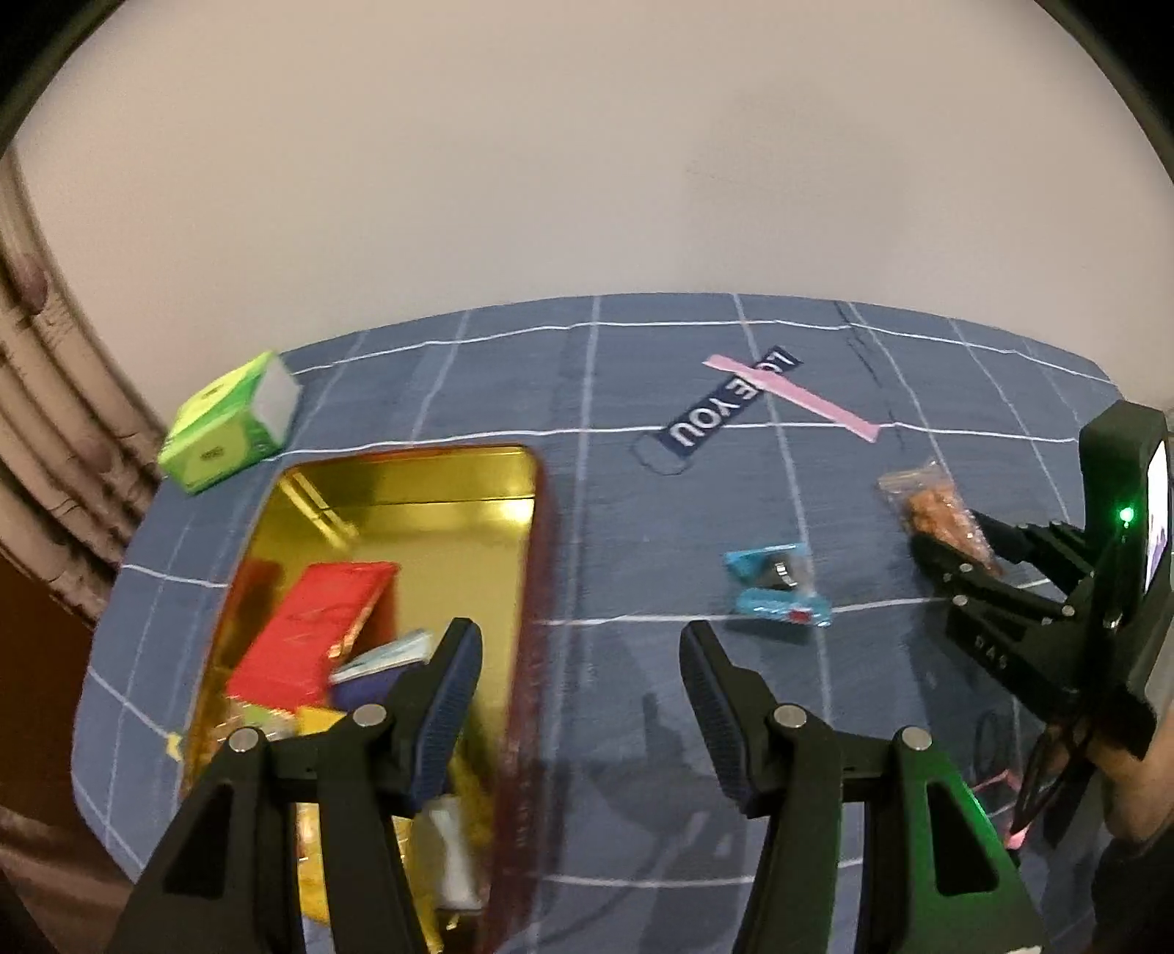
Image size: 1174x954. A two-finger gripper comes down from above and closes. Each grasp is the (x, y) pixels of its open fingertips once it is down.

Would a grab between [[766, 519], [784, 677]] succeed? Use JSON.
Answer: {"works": true}

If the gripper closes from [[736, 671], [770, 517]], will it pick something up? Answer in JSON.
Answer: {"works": true}

